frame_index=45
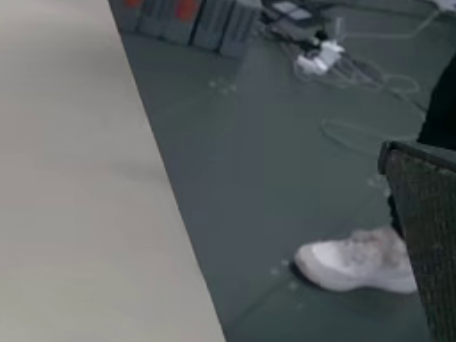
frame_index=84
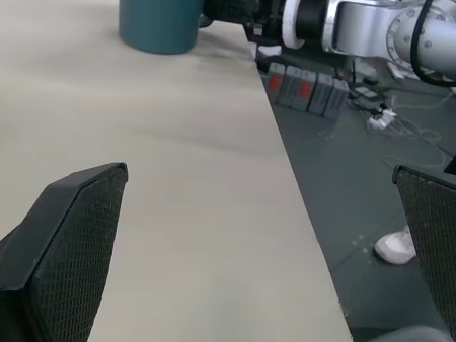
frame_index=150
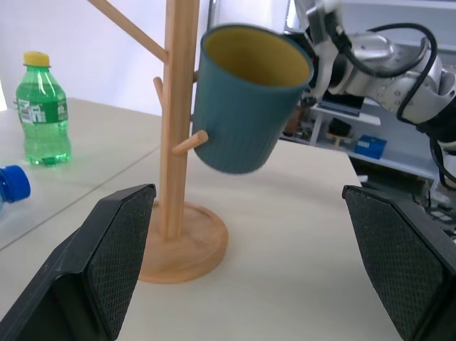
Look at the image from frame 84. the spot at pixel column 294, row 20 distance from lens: 15.2 in
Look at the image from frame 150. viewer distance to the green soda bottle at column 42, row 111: 15.6 in
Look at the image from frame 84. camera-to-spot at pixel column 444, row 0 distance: 12.8 in
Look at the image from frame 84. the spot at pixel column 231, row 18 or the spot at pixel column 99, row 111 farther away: the spot at pixel column 231, row 18
